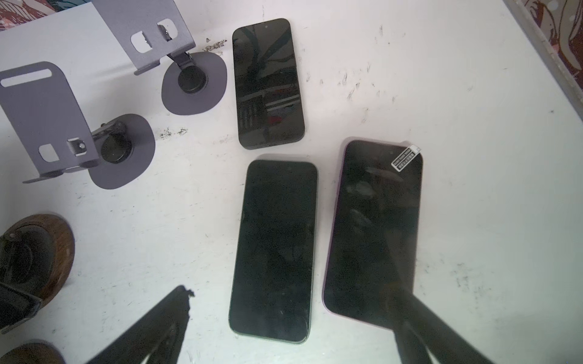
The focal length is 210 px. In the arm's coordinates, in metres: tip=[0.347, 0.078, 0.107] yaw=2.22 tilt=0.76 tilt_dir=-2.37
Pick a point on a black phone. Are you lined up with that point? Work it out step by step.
Black phone: at (379, 191)
Spot straight below the gripper: (300, 270)
Gap right in the picture ≈ 0.073 m
Gap up in the picture ≈ 0.064 m
Picture right, in the arm's axes = (cos(yaw), sin(yaw)) = (cos(2.22), sin(2.22)) = (-0.605, 0.797)
Picture up, in the arm's axes = (-sin(yaw), cos(yaw)) = (-0.797, -0.605)
Move = gap right · picture right + gap up · picture up = 0.073 · (-0.605, 0.797) + 0.064 · (-0.797, -0.605) = (-0.095, 0.019) m
Target = tip + move = (0.347, 0.078) + (-0.095, 0.019) = (0.252, 0.097) m
Distance to move = √((-0.095)² + 0.019²) = 0.097 m
Lined up (within 0.02 m)? 0.097 ≥ 0.02, so no
